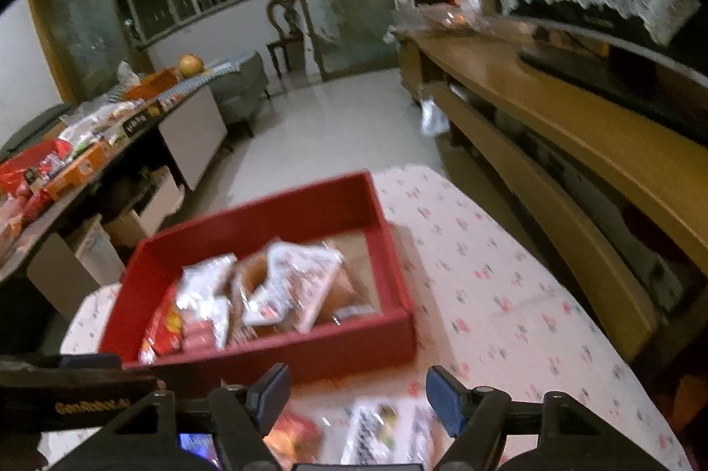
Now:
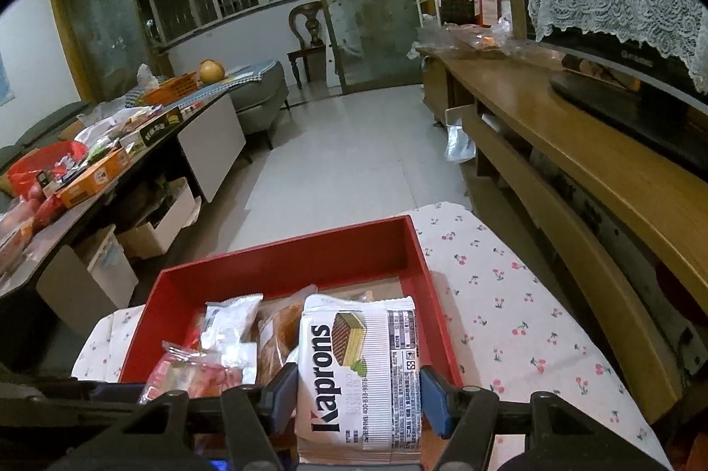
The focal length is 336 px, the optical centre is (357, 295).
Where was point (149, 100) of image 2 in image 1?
[130, 96]
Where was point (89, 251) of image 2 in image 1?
[77, 240]
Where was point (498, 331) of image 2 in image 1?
[461, 274]
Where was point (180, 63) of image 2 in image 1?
[160, 60]
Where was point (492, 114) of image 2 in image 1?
[461, 85]
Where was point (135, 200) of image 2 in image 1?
[119, 191]
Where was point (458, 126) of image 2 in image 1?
[431, 102]
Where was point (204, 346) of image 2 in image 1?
[180, 306]
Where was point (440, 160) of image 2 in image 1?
[417, 137]
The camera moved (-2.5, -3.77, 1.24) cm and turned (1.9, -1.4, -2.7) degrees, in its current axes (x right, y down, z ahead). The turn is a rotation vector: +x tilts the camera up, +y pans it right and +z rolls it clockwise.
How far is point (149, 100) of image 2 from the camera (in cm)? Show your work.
In image 1: (130, 96)
Lens distortion: too large to triangulate
Depth by eye: about 123.6 cm
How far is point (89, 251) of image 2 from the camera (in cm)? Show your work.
In image 1: (77, 240)
Lens distortion: too large to triangulate
Depth by eye: about 56.3 cm
